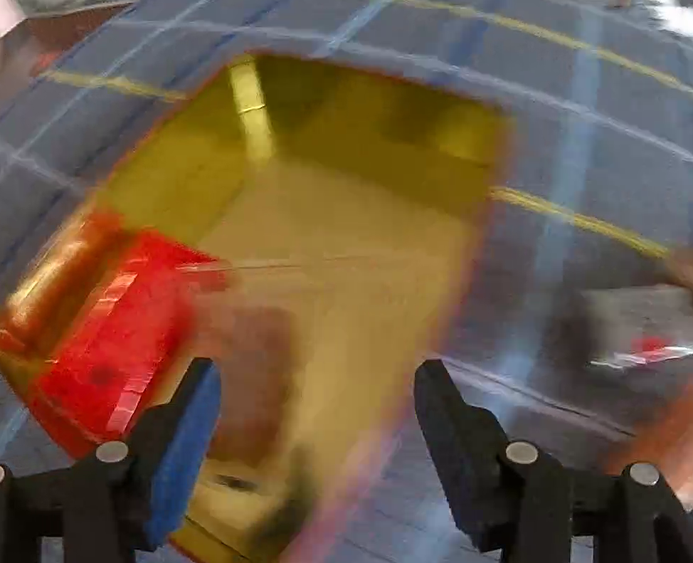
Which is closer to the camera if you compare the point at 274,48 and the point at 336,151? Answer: The point at 336,151
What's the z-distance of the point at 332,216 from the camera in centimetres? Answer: 23.2 centimeters
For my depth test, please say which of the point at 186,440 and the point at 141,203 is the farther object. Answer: The point at 141,203
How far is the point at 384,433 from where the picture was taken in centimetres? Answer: 17.5 centimeters
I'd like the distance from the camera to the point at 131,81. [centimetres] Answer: 32.6 centimeters
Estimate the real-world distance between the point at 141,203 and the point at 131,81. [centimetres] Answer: 18.6 centimeters
